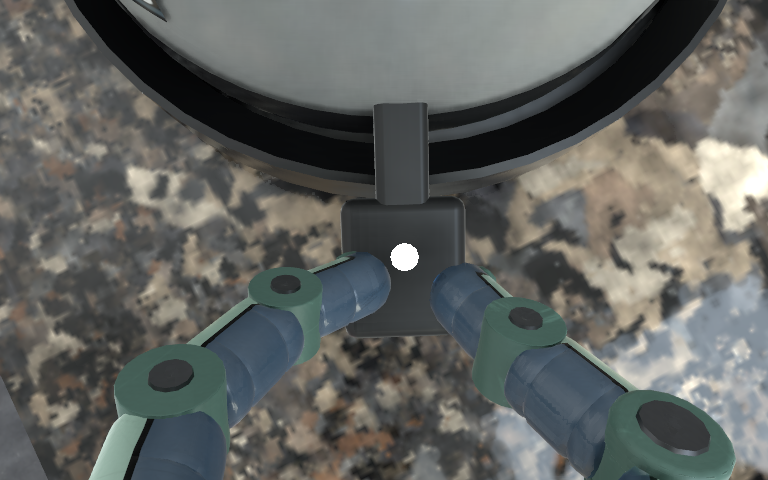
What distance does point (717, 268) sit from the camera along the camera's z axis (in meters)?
0.147

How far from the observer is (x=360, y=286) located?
0.085 m

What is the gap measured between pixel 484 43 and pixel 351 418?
0.097 m

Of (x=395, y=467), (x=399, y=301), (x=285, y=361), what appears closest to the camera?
(x=285, y=361)

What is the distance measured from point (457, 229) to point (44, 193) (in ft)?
0.361

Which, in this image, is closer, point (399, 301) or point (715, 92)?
point (399, 301)

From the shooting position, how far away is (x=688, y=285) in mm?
146

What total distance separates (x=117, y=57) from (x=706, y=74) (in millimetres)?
151

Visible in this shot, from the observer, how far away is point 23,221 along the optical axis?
14.4 centimetres

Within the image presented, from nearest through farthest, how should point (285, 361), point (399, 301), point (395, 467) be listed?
point (285, 361)
point (399, 301)
point (395, 467)

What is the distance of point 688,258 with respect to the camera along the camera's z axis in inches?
5.77

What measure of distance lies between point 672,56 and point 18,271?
0.560 ft

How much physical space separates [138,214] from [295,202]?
0.136 ft

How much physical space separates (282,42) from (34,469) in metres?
1.207

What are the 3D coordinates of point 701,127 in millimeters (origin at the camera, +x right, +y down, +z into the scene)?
(86, -31, 150)

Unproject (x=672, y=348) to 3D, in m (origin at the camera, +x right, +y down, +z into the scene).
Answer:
(0.076, 0.029, 0.145)

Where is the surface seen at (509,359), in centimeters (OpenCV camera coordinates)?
(1.7, 1.6, 7.3)

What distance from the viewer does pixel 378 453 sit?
141 millimetres

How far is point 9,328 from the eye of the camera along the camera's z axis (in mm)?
142

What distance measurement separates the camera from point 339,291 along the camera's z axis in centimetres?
8.2

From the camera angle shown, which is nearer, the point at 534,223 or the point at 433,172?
the point at 433,172

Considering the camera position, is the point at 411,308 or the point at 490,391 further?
the point at 411,308

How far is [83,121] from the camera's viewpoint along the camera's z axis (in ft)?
0.481
